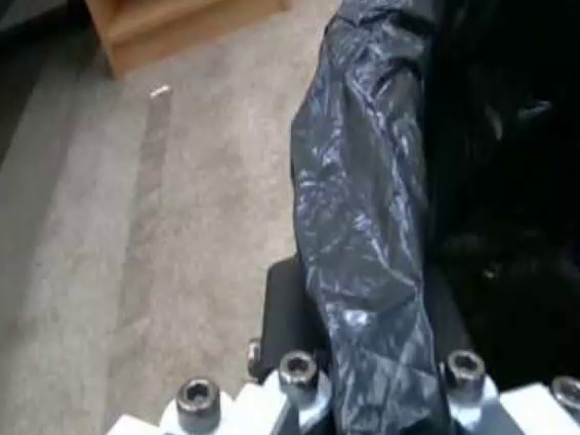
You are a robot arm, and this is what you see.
From this vantage point, how far off is the black liner at (385, 225), in centimetres? Round it.
=> 10 centimetres
I need to know: is pixel (234, 209) nearer the camera than pixel (281, 338) is? Return a boolean.
=> false
Please report the distance between the lens and pixel (239, 91). Answer in centimetres. Round it.
=> 94 centimetres
Judging by depth only, is pixel (449, 139) nearer to the viewer than pixel (288, 433)? Return a boolean.
=> false
